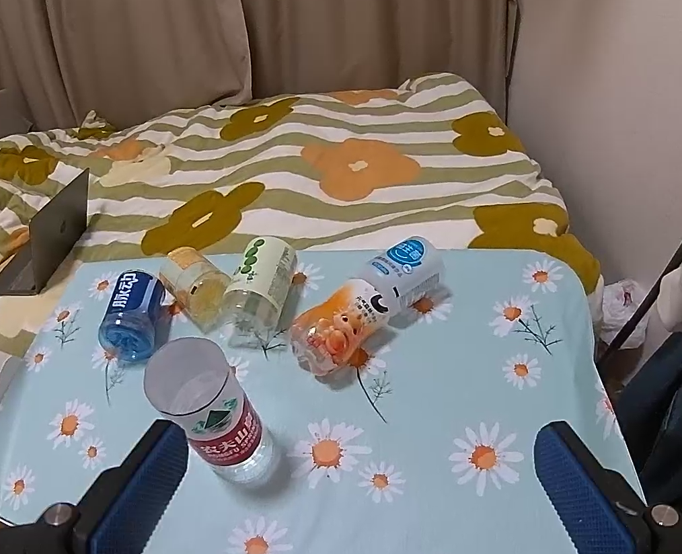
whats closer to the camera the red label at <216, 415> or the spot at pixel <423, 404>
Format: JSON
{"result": "red label at <216, 415>"}
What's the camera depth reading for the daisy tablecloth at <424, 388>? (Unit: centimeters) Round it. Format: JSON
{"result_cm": 37}
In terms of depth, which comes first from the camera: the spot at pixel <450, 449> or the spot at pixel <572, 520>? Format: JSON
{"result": "spot at pixel <572, 520>"}
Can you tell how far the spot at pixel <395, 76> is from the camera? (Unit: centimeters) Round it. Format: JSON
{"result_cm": 155}
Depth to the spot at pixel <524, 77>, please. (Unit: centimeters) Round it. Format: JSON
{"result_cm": 124}
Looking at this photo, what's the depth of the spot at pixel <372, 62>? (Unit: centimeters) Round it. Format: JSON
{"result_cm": 148}
